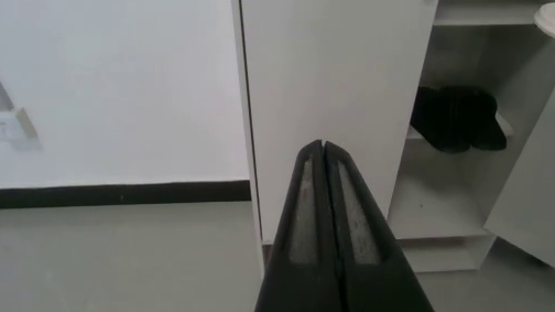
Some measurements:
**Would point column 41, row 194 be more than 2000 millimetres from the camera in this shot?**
no

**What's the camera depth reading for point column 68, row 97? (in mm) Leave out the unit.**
799

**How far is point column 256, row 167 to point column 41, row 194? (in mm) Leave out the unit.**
698

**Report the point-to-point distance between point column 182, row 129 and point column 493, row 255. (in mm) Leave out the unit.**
789

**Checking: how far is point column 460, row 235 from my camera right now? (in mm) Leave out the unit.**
706

